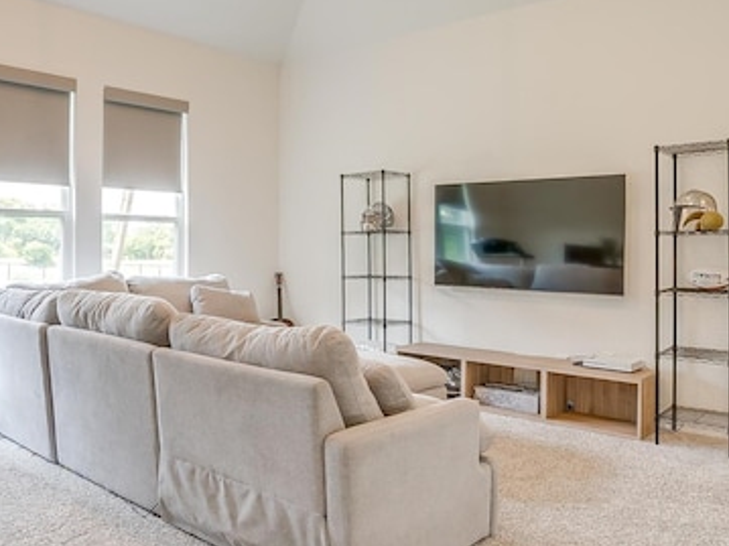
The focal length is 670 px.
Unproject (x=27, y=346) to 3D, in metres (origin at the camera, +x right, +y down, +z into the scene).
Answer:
(-1.77, 0.39, 3.31)

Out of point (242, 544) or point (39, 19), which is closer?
point (242, 544)

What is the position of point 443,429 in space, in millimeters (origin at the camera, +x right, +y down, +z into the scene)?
(268, 552, 2446)

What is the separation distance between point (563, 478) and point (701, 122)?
2.41 m

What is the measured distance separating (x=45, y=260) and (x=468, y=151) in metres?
3.37

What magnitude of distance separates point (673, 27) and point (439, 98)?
1.67 metres

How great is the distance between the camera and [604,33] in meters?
4.72

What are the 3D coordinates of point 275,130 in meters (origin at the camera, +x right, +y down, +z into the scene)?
(-0.90, -1.41, 6.47)

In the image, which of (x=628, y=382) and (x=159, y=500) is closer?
(x=159, y=500)

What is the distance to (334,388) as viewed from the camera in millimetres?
2225

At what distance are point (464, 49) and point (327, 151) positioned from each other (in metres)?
1.53

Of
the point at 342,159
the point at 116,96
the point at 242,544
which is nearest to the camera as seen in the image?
the point at 242,544

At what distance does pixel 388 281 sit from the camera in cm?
587

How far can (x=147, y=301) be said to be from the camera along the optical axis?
2831 mm

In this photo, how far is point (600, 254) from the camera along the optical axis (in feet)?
15.4

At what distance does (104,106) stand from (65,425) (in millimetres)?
2869

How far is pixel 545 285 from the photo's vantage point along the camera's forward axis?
16.1ft

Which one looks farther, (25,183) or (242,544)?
(25,183)

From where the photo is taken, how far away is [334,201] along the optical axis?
615 cm

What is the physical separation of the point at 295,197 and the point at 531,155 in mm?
2313

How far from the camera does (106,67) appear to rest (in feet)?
16.4

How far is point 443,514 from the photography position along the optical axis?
2.48 meters

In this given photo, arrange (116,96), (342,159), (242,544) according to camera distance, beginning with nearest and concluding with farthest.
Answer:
(242,544), (116,96), (342,159)
